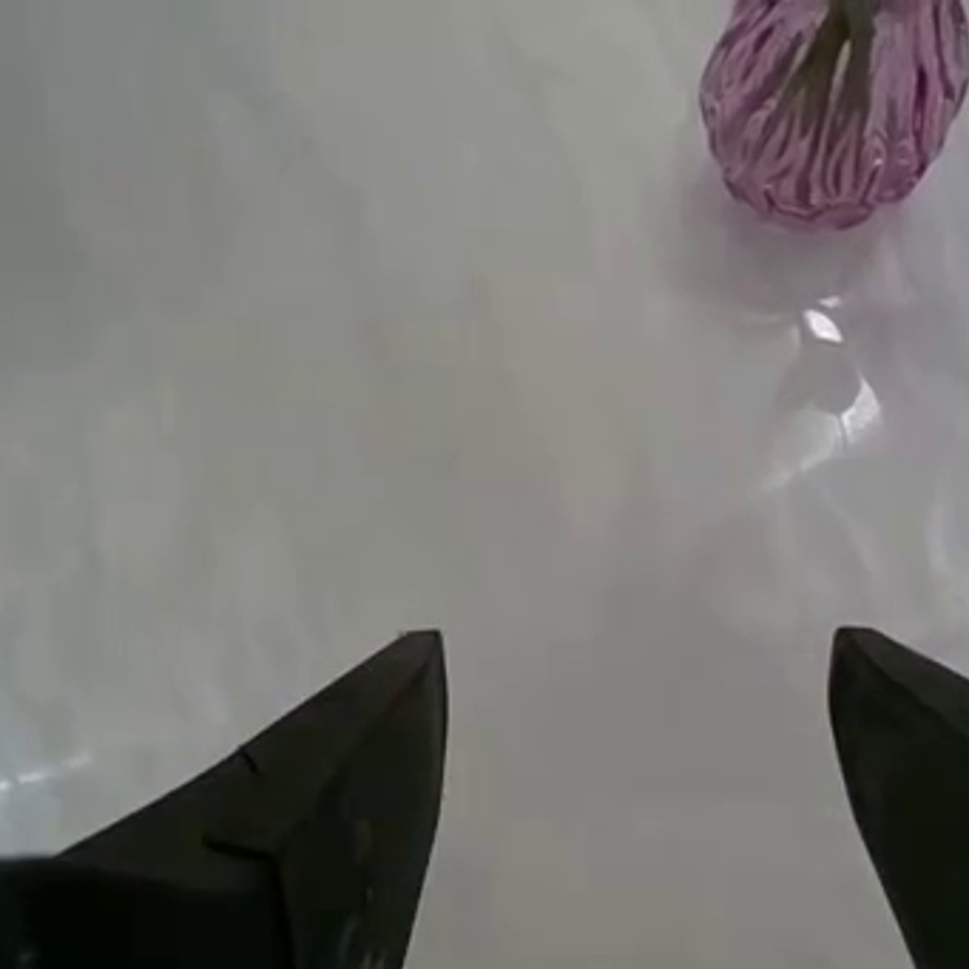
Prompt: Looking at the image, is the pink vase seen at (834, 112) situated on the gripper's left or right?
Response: right

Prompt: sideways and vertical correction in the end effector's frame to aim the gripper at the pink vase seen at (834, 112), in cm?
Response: You'd move 5.2 centimetres right and 6.9 centimetres up.

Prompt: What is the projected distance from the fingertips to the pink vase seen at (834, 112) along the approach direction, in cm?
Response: Roughly 13.1 centimetres ahead of the tips.

